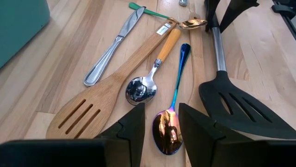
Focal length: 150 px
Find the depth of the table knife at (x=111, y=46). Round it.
About 0.25 meters from the camera.
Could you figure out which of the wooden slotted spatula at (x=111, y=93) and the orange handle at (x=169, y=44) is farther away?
Probably the orange handle.
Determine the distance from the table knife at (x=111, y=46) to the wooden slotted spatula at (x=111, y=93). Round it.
I'd say 0.09 meters.
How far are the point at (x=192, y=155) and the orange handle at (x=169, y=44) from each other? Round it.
Best guess: 0.22 meters.
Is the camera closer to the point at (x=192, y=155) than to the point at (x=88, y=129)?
Yep.
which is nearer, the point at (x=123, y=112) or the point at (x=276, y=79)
Pretty sure it's the point at (x=123, y=112).
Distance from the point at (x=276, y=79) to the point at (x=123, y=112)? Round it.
It comes to 0.28 meters.
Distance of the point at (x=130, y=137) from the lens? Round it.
The point at (x=130, y=137) sits about 0.06 meters away.
